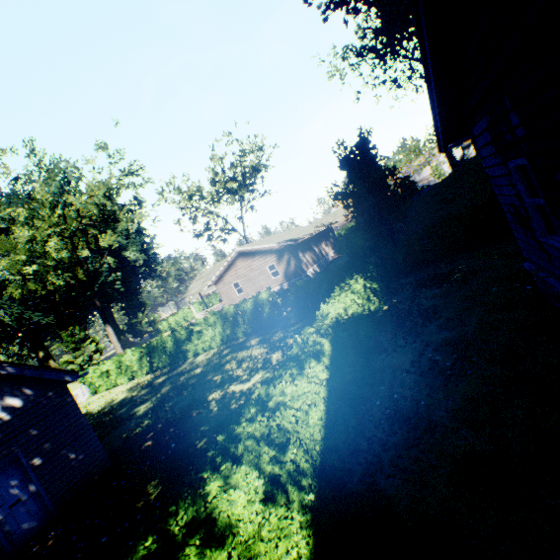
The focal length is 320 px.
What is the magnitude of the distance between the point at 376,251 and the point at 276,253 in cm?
1713

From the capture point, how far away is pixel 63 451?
10110mm

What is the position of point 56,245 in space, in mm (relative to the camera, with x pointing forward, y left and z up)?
(25287, 18081, 2790)

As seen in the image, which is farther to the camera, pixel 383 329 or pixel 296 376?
pixel 383 329

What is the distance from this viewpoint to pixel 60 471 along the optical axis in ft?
32.3

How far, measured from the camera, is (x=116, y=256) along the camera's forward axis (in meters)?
72.5

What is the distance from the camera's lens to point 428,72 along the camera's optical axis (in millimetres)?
5766

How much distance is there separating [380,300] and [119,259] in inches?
2711

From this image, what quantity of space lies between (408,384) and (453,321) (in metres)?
3.02

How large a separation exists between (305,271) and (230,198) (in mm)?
22445

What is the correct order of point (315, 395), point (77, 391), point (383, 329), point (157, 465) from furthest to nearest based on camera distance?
1. point (77, 391)
2. point (383, 329)
3. point (157, 465)
4. point (315, 395)

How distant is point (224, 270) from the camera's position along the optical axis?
118ft

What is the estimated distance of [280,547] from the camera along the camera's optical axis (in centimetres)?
361

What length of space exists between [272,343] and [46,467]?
1003cm

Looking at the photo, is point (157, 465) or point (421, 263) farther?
point (421, 263)

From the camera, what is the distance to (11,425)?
9298mm

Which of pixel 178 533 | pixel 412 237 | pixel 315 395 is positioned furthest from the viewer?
pixel 412 237

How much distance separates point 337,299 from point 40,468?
10530 mm

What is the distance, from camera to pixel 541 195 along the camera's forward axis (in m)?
4.91

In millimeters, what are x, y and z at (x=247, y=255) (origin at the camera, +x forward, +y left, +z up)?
(34323, 3555, 2672)

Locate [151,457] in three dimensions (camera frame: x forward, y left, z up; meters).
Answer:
(10.07, 4.13, -5.72)

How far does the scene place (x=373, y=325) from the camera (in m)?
11.1
